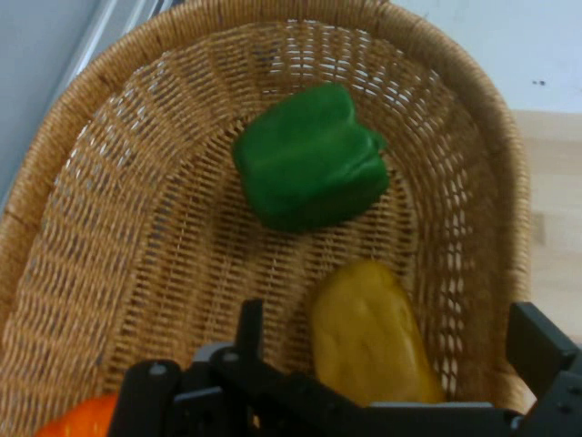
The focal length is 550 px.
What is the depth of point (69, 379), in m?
0.318
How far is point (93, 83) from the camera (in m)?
0.335
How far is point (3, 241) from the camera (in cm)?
29.6
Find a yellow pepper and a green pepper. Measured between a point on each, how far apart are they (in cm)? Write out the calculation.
Yellow pepper: pixel (368, 338), depth ≈ 28.1 cm
Green pepper: pixel (309, 167), depth ≈ 29.2 cm
Offset in the image plane ≈ 9.3 cm
Depth offset = 29.2 - 28.1 = 1.1 cm
Total distance = √(offset in the image plane² + depth offset²) = √(9.3² + 1.1²) = 9.4 cm
